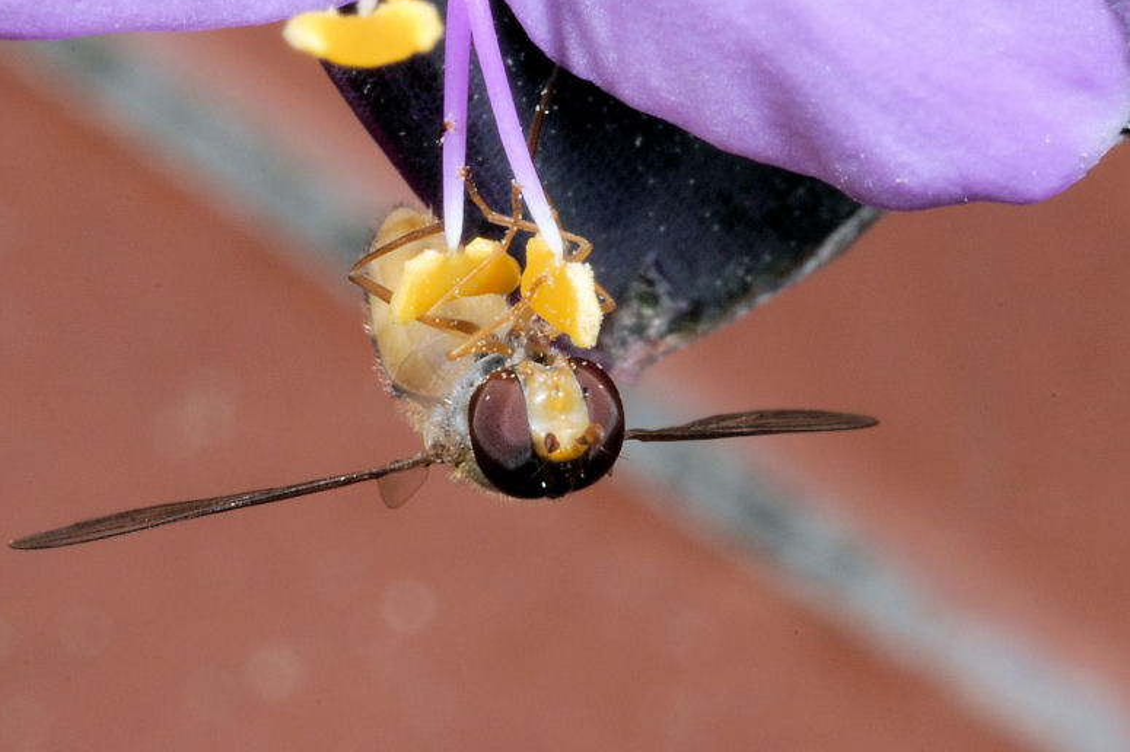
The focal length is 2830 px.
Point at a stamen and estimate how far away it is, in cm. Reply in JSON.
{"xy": [455, 112], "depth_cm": 4.4}
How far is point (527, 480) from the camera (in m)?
0.047
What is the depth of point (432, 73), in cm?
4.6
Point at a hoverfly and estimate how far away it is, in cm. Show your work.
Location: (483, 370)
Edge pixels: (16, 539), (868, 417)
Size in pixels = sqrt((868 - 16)^2 + (539 - 417)^2) = 861 px
Physical size: about 1.4 cm
Depth = focal length * physical size / size in pixels = 2830 * 1.4 / 861 = 4.6 cm
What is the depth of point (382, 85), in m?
0.046
